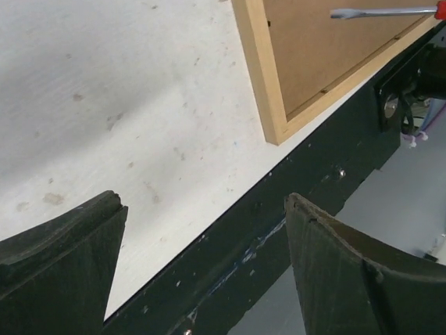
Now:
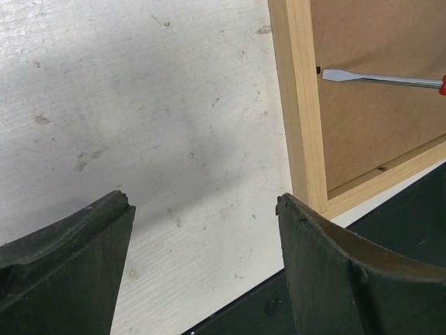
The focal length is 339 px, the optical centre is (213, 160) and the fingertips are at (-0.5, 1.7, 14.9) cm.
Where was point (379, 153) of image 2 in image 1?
[321, 80]
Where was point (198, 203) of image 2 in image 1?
[194, 140]
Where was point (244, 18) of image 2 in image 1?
out of view
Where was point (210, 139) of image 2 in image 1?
[196, 90]
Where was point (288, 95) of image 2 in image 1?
[249, 47]
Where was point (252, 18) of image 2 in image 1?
out of view
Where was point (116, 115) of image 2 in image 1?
[128, 84]
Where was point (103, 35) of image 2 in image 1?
[111, 24]
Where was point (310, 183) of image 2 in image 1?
[273, 111]
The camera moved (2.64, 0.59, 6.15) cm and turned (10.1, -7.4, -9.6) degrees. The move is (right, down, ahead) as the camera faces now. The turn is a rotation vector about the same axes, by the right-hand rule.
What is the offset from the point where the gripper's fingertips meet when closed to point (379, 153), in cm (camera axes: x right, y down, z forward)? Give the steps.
Match in image 1: (321, 80)
Lens distortion: small
With the camera's turn undone = (321, 80) rotated by (-10.1, 7.4, 9.6) degrees = (376, 162)
Shift in y = 162 − 153 = 9 px, too small to triangulate
Depth by eye ≈ 24.2 cm
Right of the camera ≈ 12.0 cm
Down from the camera ≈ -0.4 cm
Offset = (right, down, depth) − fingertips = (12.0, -0.4, 24.2) − (-0.5, 1.7, 14.9) = (12.5, -2.1, 9.3) cm
Would closing now pinch that exact spot? no
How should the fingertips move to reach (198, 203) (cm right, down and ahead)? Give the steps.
Match in image 1: (194, 140)
Lens distortion: small
With the camera's turn undone = (194, 140) rotated by (-10.1, 7.4, 9.6) degrees = (236, 201)
Shift in x = 236 − 198 = 38 px
Pixels from centre = 236 − 213 = 23 px
Depth = (focal length × move right − pixels from centre × move ahead) / shift = (339 × 2.64 − 23 × 6.15) / 38 = (894.96 − 141.45) / 38 = 753.51 / 38 = 19.8 cm
Right of the camera = (x − centre x) × depth / focal length = (198 − 213) × 19.8 / 339 = -0.9 cm
Down from the camera = (y − centre y) × depth / focal length = (203 − 160) × 19.8 / 339 = 2.5 cm
Offset = (right, down, depth) − fingertips = (-0.9, 2.5, 19.8) − (-0.5, 1.7, 14.9) = (-0.4, 0.8, 4.9) cm
Would closing now pinch that exact spot? no
